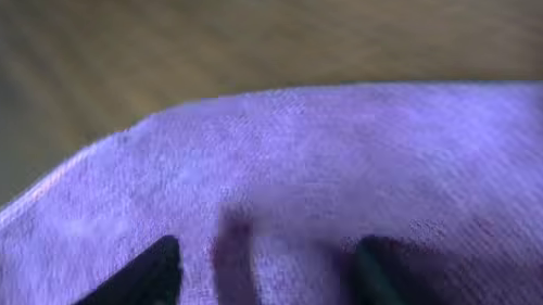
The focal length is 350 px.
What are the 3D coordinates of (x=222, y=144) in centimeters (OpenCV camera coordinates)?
(-1.5, -0.2, 11.0)

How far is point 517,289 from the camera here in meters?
0.082

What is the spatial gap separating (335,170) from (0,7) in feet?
0.643

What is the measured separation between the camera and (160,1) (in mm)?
145

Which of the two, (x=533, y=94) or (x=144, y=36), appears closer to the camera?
(x=533, y=94)

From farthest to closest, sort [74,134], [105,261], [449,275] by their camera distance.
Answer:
1. [74,134]
2. [105,261]
3. [449,275]

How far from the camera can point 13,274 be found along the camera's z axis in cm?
11.4

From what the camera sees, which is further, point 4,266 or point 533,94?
point 4,266

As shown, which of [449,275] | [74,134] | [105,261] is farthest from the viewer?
[74,134]

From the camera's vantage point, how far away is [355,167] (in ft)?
0.312

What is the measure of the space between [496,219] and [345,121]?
43 mm

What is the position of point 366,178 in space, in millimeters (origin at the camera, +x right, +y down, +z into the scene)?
(25, 7, 94)

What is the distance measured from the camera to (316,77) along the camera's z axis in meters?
0.116

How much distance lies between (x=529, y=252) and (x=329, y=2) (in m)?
0.094

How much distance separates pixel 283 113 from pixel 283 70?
0.022 m

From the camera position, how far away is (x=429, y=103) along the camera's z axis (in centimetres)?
9.3

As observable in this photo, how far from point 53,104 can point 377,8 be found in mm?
136

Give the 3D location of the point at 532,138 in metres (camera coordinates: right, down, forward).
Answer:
(0.063, -0.003, 0.085)

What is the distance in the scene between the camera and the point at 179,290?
99 mm

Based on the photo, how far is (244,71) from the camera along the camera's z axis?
125mm

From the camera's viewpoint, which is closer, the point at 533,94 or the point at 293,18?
the point at 533,94

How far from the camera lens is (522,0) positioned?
0.103 meters

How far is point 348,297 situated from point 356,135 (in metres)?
0.043
